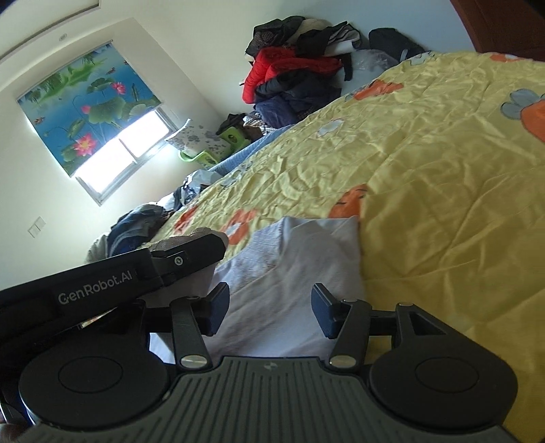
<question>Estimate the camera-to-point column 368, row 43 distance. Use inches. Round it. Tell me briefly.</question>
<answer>Somewhere near 54 inches.</answer>
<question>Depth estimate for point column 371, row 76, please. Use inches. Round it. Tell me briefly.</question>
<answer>47 inches from the camera.</answer>
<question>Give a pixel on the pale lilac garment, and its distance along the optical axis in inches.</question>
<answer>column 300, row 266, 8 inches</answer>
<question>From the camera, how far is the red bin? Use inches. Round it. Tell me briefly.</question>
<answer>I can't find the red bin in this picture.</answer>
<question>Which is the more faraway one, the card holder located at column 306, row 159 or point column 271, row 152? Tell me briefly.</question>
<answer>I can't tell, because I don't see any card holder.</answer>
